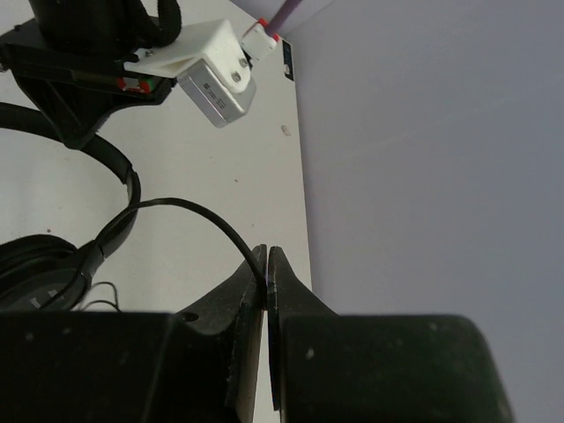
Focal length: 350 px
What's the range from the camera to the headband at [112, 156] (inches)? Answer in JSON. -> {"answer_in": 11.3}
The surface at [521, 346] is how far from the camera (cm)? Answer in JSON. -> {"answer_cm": 50.7}
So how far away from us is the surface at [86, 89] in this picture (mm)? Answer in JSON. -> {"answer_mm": 219}
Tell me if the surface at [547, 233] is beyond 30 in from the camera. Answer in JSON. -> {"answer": false}
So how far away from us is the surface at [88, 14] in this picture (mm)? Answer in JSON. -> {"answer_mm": 192}
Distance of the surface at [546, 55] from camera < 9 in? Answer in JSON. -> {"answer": false}
